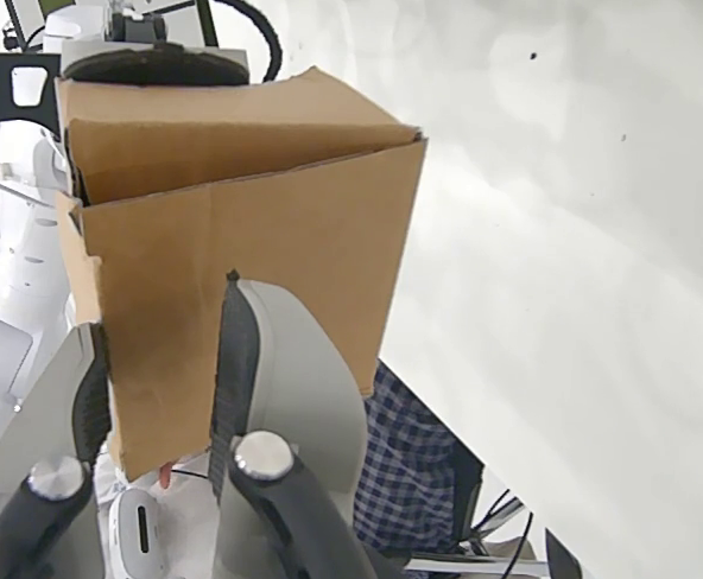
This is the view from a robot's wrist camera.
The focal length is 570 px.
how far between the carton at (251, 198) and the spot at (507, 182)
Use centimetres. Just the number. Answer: 18.2
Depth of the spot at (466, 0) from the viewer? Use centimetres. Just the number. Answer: 26.7
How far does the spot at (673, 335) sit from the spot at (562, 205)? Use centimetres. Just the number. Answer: 6.6
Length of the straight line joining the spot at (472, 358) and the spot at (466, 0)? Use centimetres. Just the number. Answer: 20.0
